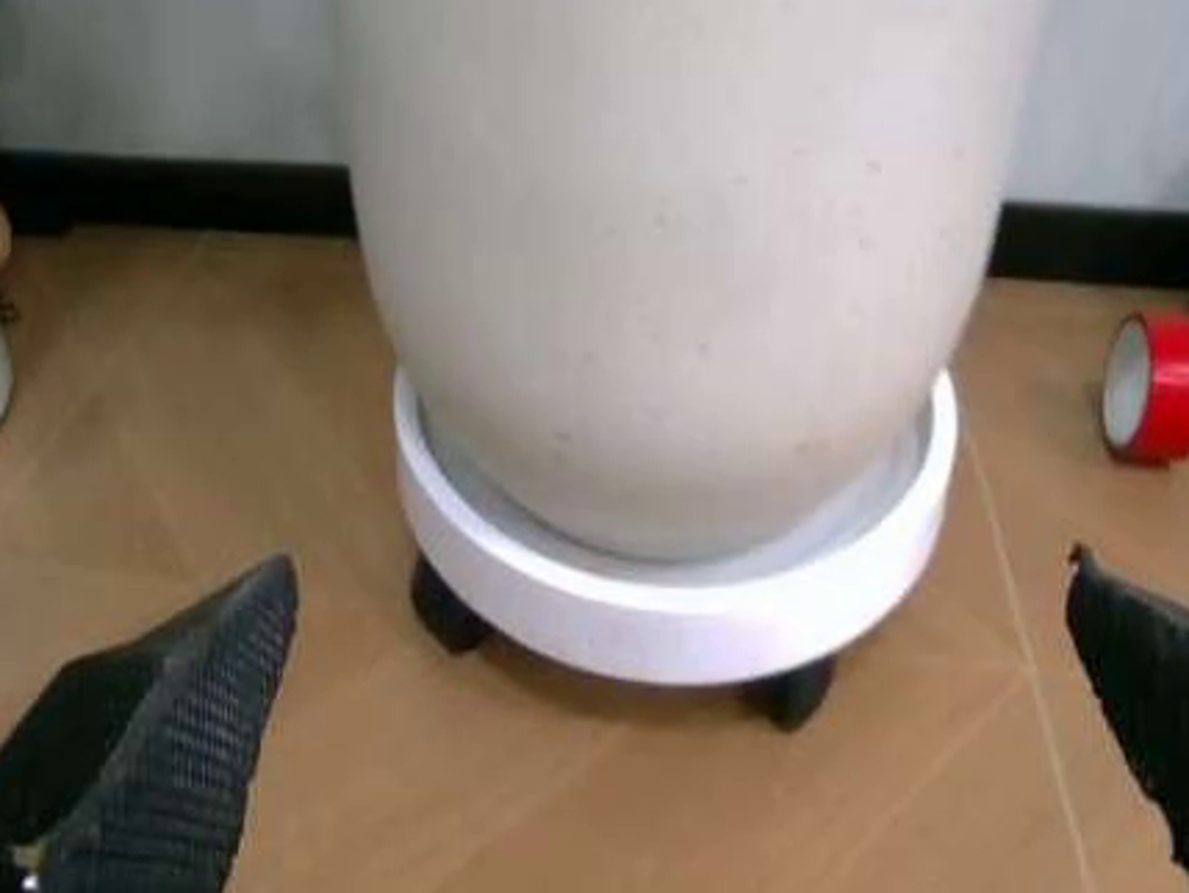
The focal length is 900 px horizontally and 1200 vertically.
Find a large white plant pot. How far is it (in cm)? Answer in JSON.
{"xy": [683, 148], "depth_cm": 37.1}
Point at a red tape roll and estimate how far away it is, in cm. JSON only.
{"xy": [1162, 373], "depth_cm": 68.8}
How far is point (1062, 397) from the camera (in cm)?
80.5
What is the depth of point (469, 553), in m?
0.545
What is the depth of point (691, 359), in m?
0.423
